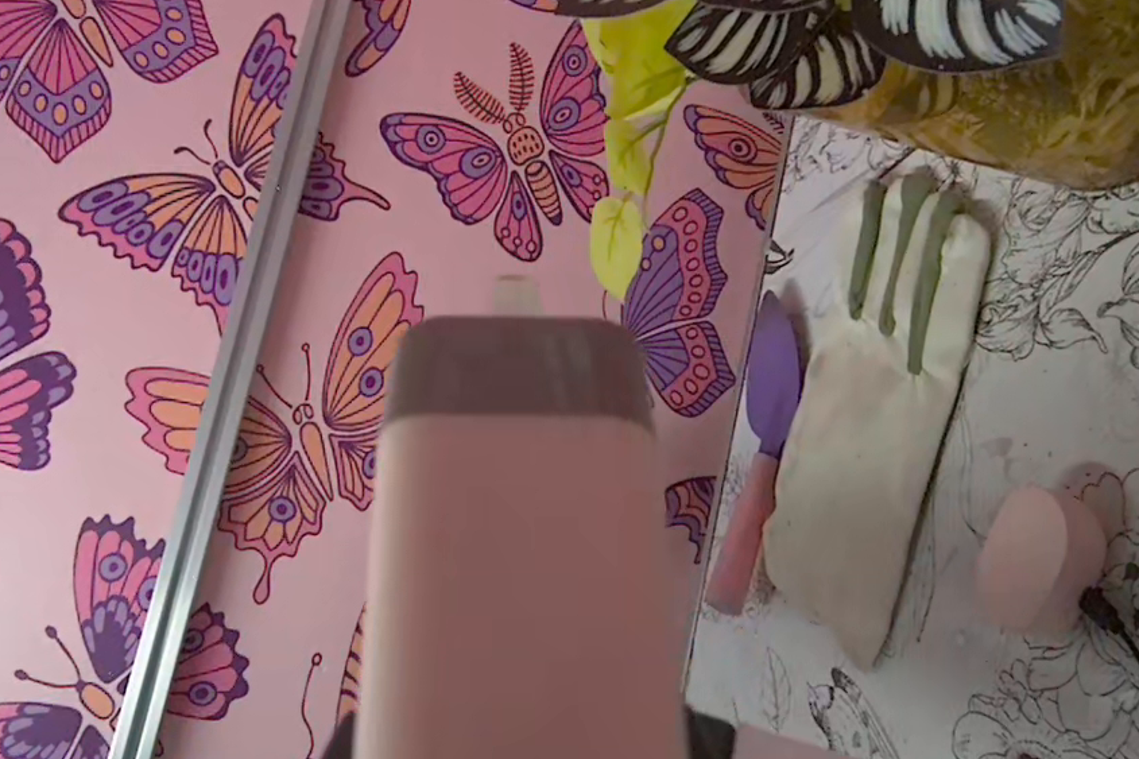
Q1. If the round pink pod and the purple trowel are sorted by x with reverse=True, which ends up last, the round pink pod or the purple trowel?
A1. the purple trowel

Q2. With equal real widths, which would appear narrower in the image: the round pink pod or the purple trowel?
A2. the purple trowel

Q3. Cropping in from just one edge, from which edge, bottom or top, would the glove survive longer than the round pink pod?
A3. bottom

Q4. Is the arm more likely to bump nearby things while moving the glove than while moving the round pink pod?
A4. yes

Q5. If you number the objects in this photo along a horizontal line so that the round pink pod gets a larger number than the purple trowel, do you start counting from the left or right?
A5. left

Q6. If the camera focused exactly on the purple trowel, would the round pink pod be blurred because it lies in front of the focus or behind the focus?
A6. in front of the focus

